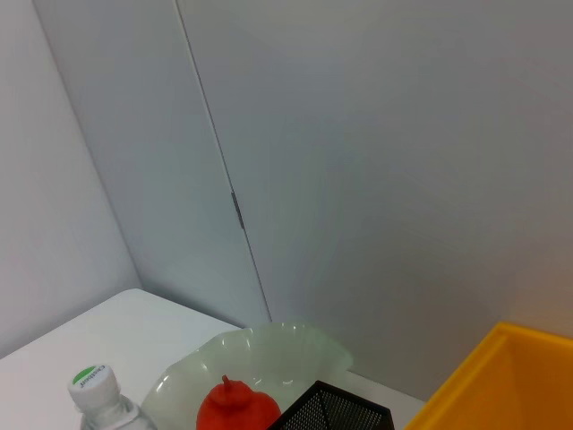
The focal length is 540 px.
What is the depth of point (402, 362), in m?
0.543
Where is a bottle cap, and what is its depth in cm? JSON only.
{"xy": [94, 389], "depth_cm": 39.0}
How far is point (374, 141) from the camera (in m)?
0.449
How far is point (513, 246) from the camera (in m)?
0.401
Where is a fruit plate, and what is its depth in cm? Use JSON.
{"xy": [279, 358], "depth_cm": 62.2}
